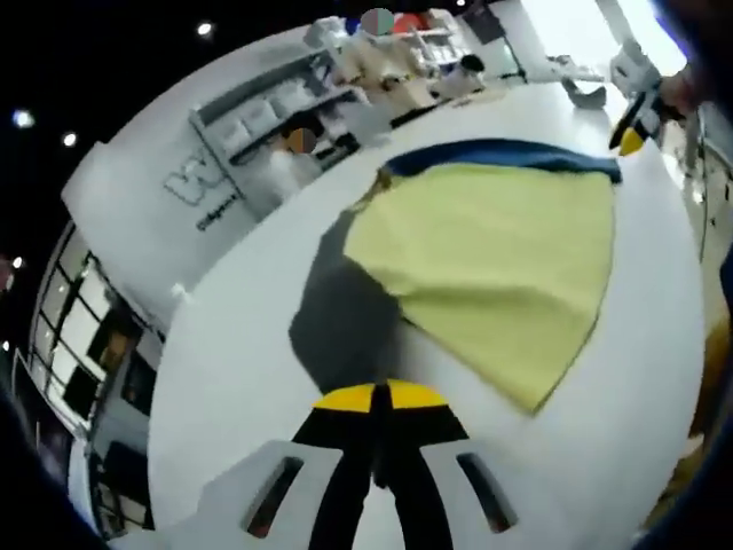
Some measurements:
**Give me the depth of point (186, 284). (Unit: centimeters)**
In camera coordinates, point (186, 284) has a depth of 201.7 centimeters.

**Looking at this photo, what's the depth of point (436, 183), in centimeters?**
Point (436, 183) is at a depth of 37.8 centimeters.

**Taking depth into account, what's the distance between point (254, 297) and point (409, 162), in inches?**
In the real scene, point (254, 297) and point (409, 162) are separated by 15.4 inches, point to point.

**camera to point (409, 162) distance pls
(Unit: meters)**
The distance between the lens and point (409, 162) is 0.440 meters.

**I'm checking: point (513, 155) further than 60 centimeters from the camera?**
No.

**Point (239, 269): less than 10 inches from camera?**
No.

